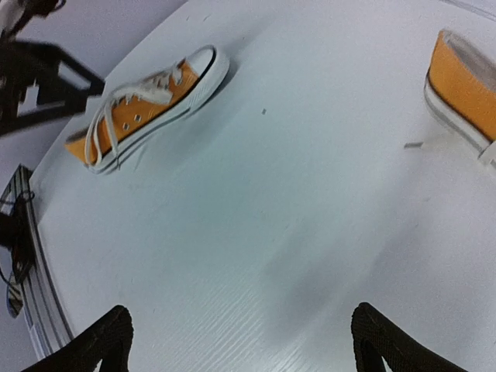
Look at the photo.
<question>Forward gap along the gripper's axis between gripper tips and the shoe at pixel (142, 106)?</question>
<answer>I'd say 25.2 cm.</answer>
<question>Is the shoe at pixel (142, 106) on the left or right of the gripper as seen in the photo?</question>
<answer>My answer: left.</answer>
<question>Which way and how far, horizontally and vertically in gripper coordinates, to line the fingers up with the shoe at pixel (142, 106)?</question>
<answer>Shift 12.4 cm left and 4.1 cm up.</answer>
